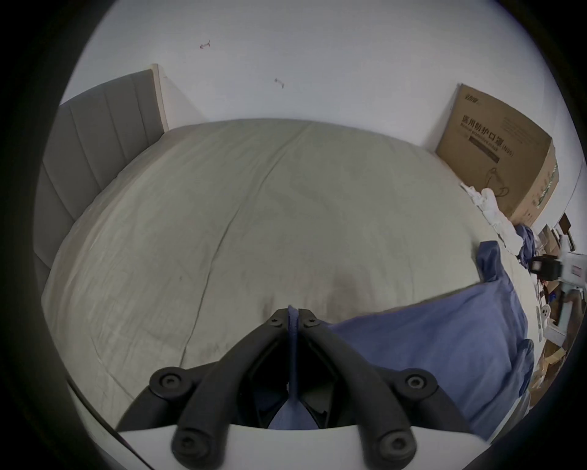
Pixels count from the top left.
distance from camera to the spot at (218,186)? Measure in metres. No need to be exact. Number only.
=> 0.30
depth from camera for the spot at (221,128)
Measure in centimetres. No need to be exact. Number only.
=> 56
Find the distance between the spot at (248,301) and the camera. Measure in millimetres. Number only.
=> 179
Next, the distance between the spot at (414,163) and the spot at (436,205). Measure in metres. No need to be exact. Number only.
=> 0.26
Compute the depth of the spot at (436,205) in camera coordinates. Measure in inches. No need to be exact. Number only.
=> 13
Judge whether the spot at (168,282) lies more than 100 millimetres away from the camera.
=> yes
